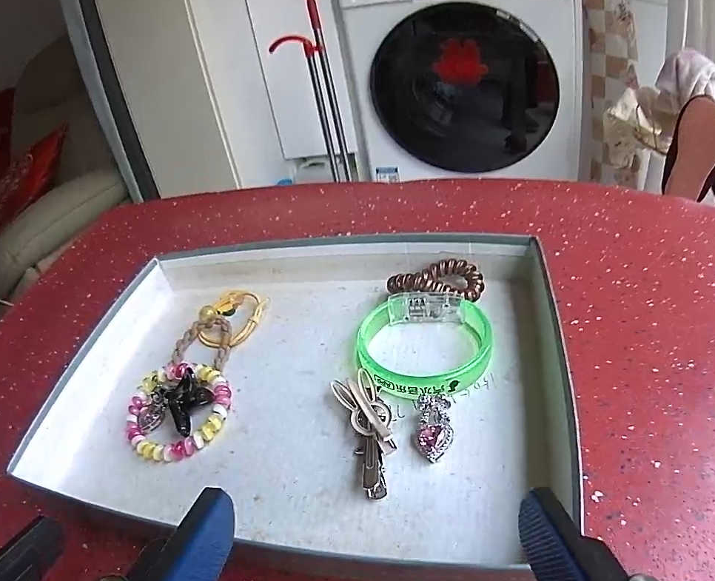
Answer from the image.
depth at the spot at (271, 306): 0.313 meters
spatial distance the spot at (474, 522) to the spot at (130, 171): 1.280 meters
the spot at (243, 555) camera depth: 0.158 meters
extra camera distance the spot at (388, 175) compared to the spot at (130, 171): 0.175 meters
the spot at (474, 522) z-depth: 0.167 meters
